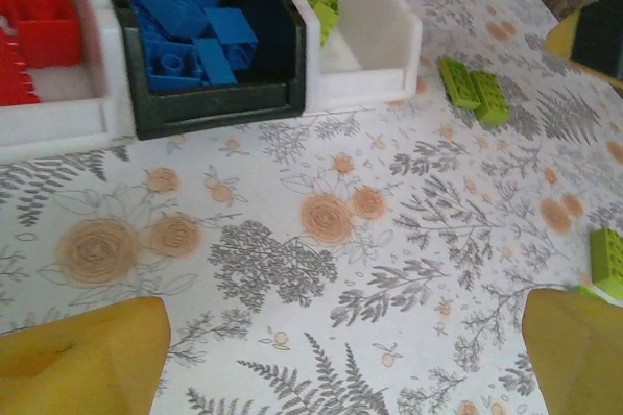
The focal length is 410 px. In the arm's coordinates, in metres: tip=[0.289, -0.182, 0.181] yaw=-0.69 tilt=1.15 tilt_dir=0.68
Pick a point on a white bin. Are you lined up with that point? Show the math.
White bin: at (365, 49)
Going straight down, the gripper lands at: (217, 405)
Offset right in the picture ~ 0.085 m
Offset up in the picture ~ 0.307 m
Picture right, in the arm's axes = (cos(yaw), sin(yaw)) = (cos(-0.69), sin(-0.69)) = (0.771, -0.637)
Picture up, in the arm's axes = (-sin(yaw), cos(yaw)) = (0.637, 0.771)
Move = offset right * picture right + offset up * picture up = 0.085 * (0.771, -0.637) + 0.307 * (0.637, 0.771) = (0.261, 0.183) m
New position = tip + move = (0.289, -0.182) + (0.261, 0.183) = (0.550, 0.001) m
Distance to move = sqrt(0.261**2 + 0.183**2) = 0.319 m
Lined up (within 0.02 m)? 0.319 >= 0.02, so no
